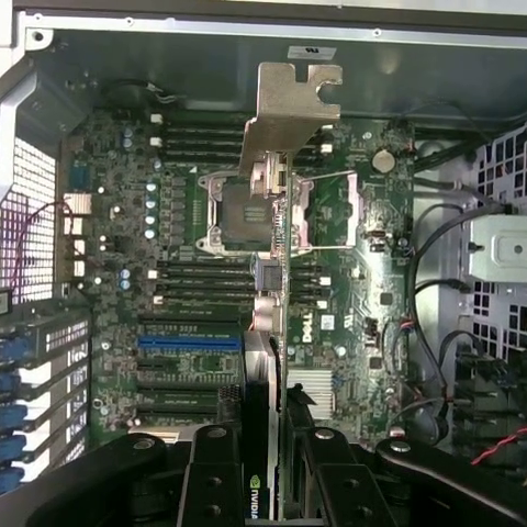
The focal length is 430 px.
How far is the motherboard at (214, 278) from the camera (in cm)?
38.0
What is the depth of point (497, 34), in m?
0.240
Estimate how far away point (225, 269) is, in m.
0.385
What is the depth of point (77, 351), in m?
0.353
